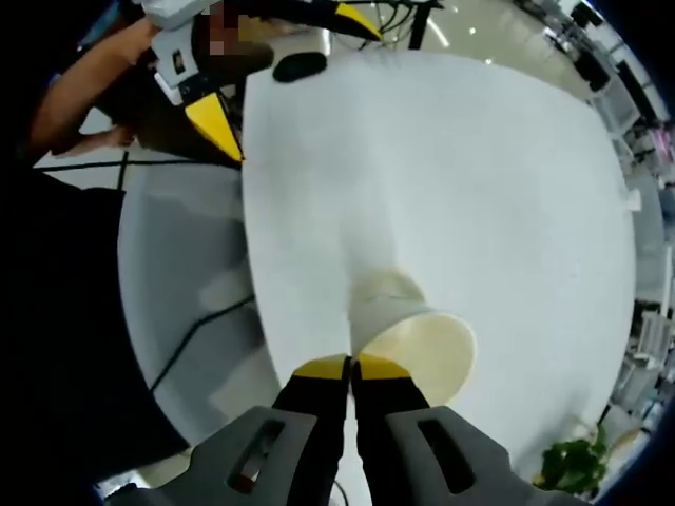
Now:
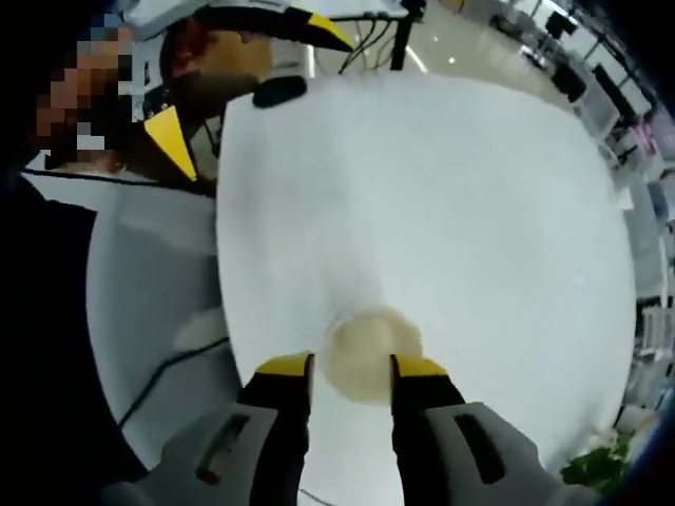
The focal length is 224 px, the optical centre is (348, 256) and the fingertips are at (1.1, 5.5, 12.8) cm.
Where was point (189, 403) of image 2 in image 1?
[217, 359]
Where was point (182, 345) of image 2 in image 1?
[211, 304]
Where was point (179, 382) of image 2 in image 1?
[210, 340]
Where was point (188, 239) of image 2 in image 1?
[215, 208]
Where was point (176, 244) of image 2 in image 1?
[203, 212]
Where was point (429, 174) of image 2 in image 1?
[445, 155]
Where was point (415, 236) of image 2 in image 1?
[428, 214]
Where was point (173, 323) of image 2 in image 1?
[201, 284]
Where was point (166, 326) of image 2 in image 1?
[195, 287]
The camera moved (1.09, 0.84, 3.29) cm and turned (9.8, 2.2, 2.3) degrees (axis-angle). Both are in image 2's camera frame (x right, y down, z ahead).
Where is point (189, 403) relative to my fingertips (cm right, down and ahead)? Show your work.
Match in image 1: (217, 359)
Lens distortion: too large to triangulate
Depth by eye ~ 19.0 cm
Right of the camera ~ -21.1 cm
Down from the camera ~ 19.4 cm
From the fingertips = (right, down, depth) - fingertips = (-21.1, 19.4, 19.0) - (1.1, 5.5, 12.8) = (-22.2, 13.9, 6.2) cm
Is that point where the fingertips would close? no
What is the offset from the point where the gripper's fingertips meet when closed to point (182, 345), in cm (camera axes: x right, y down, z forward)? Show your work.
Match in image 1: (211, 304)
Lens distortion: too large to triangulate
Depth by eye ~ 21.1 cm
Right of the camera ~ -21.1 cm
Down from the camera ~ 11.3 cm
From the fingertips = (right, down, depth) - fingertips = (-21.1, 11.3, 21.1) - (1.1, 5.5, 12.8) = (-22.2, 5.8, 8.3) cm
Is that point where the fingertips would close? no
